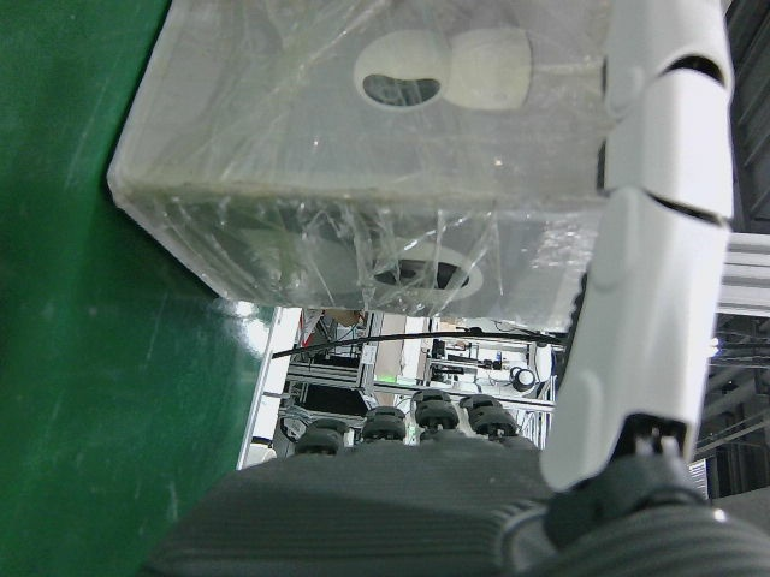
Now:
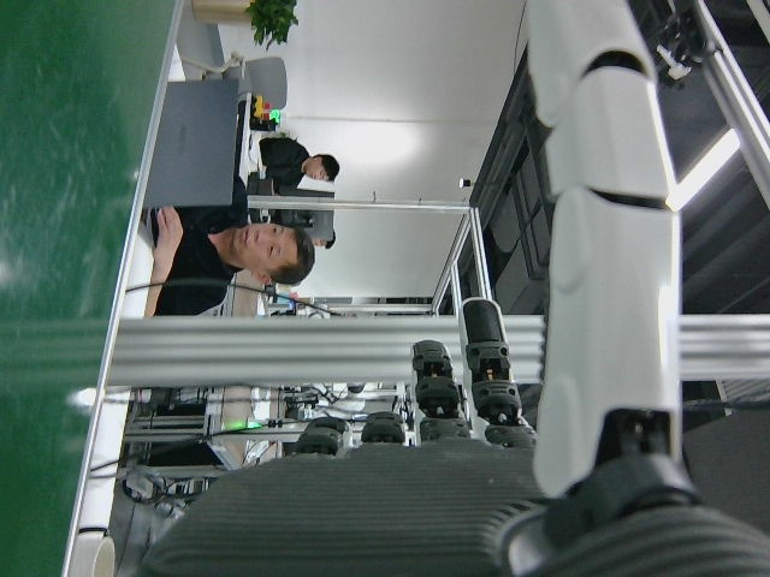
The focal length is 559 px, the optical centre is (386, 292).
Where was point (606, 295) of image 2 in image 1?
moved
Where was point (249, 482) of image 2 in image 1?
on the gripper
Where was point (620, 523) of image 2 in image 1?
on the gripper
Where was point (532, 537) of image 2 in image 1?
on the gripper
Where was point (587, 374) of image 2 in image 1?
on the gripper
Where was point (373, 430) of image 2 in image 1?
on the gripper
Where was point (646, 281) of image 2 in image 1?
moved
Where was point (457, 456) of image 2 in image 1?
on the gripper
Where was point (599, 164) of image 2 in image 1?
moved
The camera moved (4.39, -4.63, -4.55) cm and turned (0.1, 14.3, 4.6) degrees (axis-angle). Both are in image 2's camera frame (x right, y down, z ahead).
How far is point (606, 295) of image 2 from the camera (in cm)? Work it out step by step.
Match in image 1: it moved, so can't triangulate
Estimated depth: about 9.4 cm
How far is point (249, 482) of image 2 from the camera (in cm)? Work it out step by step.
Match in image 1: it moves with the camera, so can't triangulate
Estimated depth: about 9.8 cm
